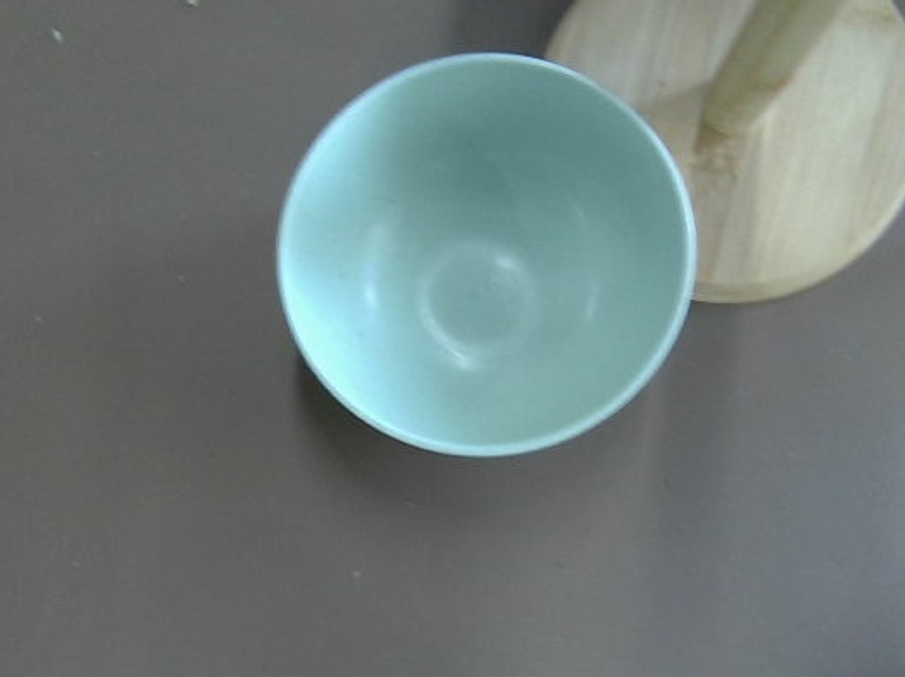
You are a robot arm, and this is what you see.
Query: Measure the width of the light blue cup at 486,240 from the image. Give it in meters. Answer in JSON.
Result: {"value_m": 0.135}
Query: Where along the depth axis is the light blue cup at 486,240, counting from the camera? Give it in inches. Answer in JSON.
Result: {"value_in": 12.3}
